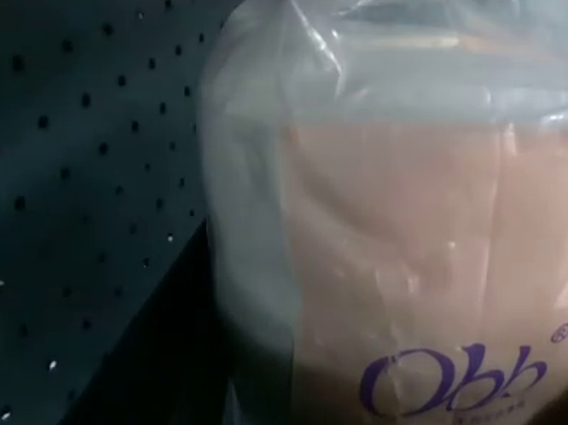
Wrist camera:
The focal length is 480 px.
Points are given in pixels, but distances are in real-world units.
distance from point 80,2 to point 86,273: 12.5 centimeters
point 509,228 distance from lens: 6.8 centimeters
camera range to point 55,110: 22.4 centimeters
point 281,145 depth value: 6.8 centimeters
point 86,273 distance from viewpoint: 25.1 centimeters
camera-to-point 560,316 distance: 7.5 centimeters
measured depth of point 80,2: 22.8 centimeters
